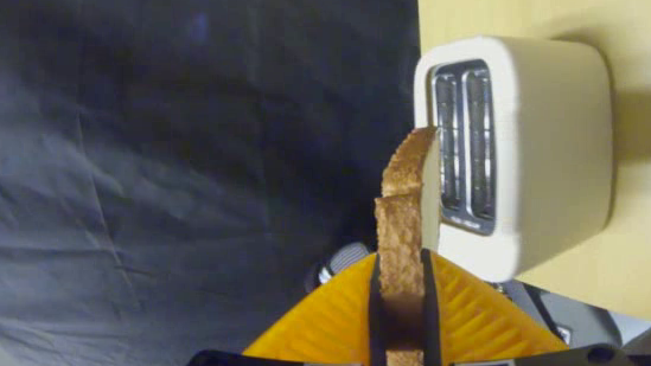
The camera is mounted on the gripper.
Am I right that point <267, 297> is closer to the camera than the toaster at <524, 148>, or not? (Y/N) N
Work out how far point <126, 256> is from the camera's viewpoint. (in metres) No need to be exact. 0.80 metres
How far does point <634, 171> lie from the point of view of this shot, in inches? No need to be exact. 12 inches
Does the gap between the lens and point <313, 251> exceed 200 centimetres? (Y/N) N
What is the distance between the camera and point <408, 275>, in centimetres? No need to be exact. 12 centimetres
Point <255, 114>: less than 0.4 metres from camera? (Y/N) N
